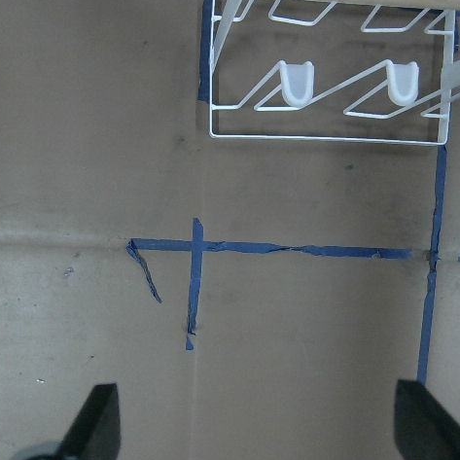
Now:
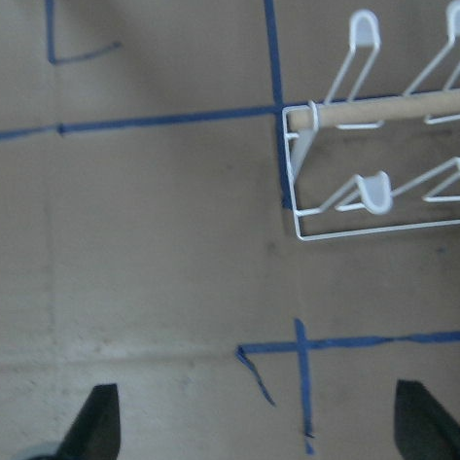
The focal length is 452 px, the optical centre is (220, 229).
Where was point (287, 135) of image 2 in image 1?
[214, 17]
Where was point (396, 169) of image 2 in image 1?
[323, 76]
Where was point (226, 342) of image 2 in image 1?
[117, 235]
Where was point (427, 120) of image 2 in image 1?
[363, 27]
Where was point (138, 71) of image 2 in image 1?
out of view
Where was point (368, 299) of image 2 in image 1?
[270, 206]
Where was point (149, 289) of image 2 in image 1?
[35, 167]
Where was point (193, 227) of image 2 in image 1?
[93, 102]
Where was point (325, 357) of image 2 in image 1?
[219, 260]
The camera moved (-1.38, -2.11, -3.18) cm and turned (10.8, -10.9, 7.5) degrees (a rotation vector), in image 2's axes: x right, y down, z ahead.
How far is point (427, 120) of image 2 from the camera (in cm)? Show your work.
Match in image 1: (363, 27)
Lens distortion: small
With the camera's turn undone = (363, 27) rotated by (-10.8, 10.9, -7.5) degrees = (428, 89)
Parallax in y = 89 - 120 = -31 px
Pixels from centre = 89 - 229 = -140 px
Depth = (focal length × move down - pixels from centre × move ahead) / parallax = (452 × (-2.11) - (-140) × (-3.18)) / (-31) = (-953.72 - 445.2) / (-31) = -1398.92 / (-31) = 45.1 cm
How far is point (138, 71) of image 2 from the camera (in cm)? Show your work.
Match in image 1: out of view, so can't triangulate
Estimated depth ≈ 50.0 cm
